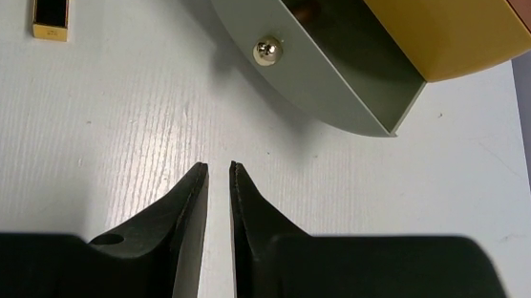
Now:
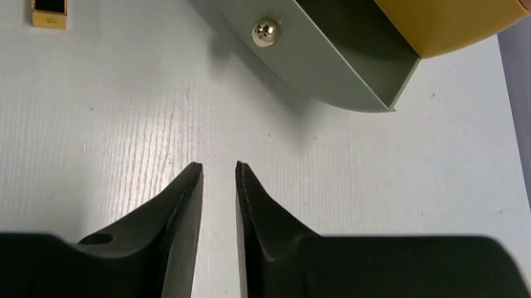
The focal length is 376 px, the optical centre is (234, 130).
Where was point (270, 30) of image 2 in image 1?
[272, 49]
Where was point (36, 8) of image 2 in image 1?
[37, 20]
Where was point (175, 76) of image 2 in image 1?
[175, 91]
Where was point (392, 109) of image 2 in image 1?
[394, 134]
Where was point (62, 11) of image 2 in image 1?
[63, 24]
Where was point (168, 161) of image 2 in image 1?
[164, 177]
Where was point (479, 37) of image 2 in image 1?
[486, 64]
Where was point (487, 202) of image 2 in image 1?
[492, 227]
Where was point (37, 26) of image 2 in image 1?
[38, 37]
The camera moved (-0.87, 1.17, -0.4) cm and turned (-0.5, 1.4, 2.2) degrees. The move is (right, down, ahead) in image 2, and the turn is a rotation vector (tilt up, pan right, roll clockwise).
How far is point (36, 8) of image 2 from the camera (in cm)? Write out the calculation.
Same point in image 1: (37, 20)
Lens distortion: small
Without the rotation = (37, 20) rotated by (0.5, -1.4, -2.2) degrees = (20, 23)
Parallax in x = 20 - 36 = -16 px
Pixels from centre = 20 - 234 = -214 px
Depth = (focal length · move right - pixels from centre · move ahead) / parallax = (376 · (-0.87) - (-214) · (-0.4)) / (-16) = (-327.12 - 85.6) / (-16) = -412.72 / (-16) = 25.8 cm
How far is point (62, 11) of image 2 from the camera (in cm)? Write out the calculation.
Same point in image 1: (63, 24)
Lens distortion: small
Without the rotation = (63, 24) rotated by (0.5, -1.4, -2.2) degrees = (47, 26)
Parallax in x = 47 - 62 = -15 px
Pixels from centre = 47 - 234 = -187 px
Depth = (focal length · move right - pixels from centre · move ahead) / parallax = (376 · (-0.87) - (-187) · (-0.4)) / (-15) = (-327.12 - 74.8) / (-15) = -401.92 / (-15) = 26.8 cm
